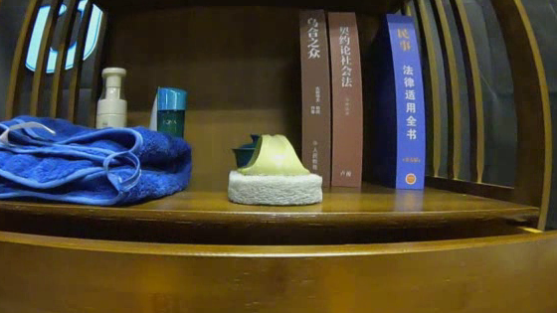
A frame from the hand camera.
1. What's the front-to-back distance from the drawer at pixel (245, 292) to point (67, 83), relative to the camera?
I'd say 11.1 in.
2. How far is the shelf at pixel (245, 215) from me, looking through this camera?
Around 7.7 in.
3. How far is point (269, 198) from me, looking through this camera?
I'd estimate 8.8 in.
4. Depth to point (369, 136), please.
It's 19.5 in away.
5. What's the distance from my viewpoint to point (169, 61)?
Depth: 20.9 in.
